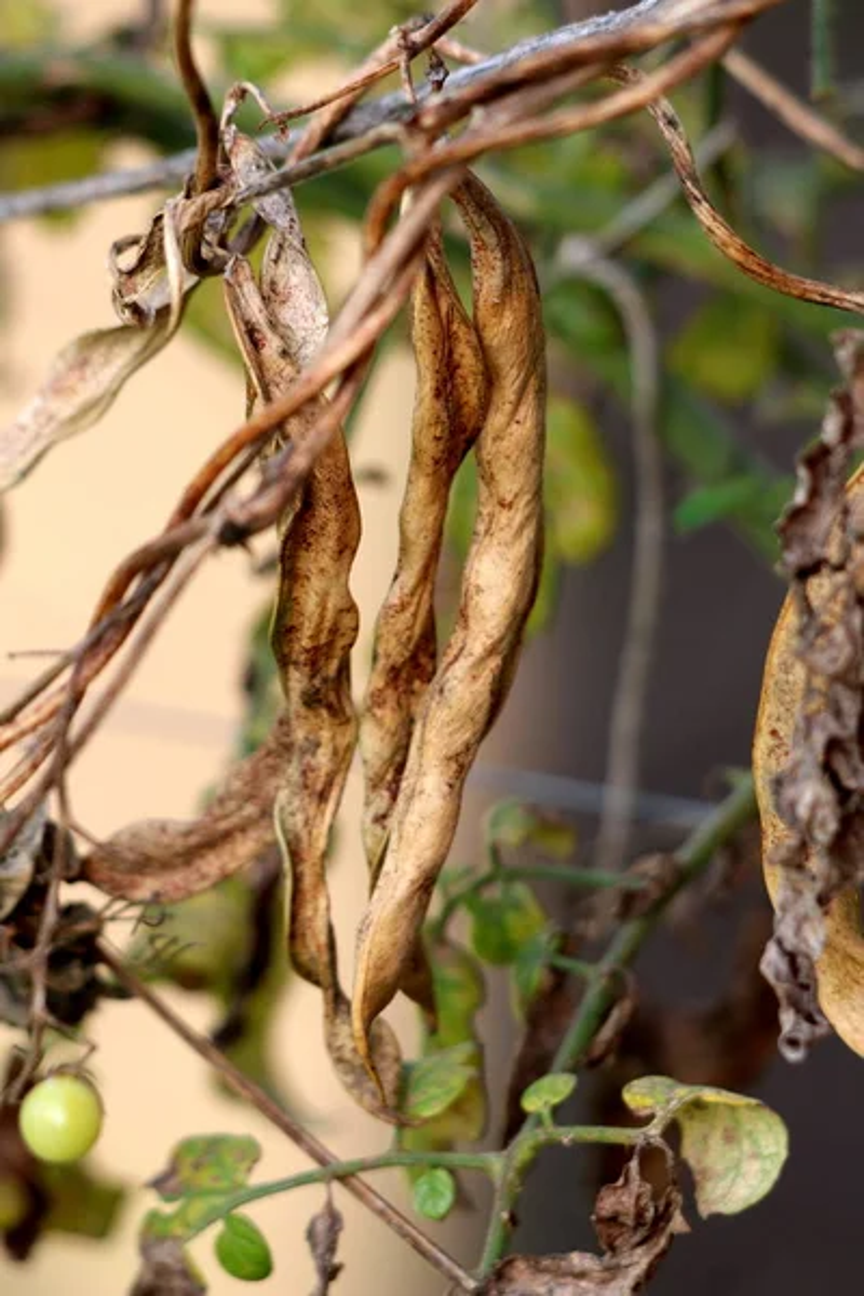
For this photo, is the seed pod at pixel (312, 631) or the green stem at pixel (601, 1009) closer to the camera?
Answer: The seed pod.
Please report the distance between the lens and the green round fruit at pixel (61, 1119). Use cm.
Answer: 41.3 cm.
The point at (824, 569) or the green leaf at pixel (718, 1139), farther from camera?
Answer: The green leaf at pixel (718, 1139).
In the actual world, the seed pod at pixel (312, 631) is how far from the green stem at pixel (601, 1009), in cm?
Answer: 10.7 cm.
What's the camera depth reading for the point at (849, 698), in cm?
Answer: 32.9 cm.
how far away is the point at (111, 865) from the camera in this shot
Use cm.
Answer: 41.8 cm.
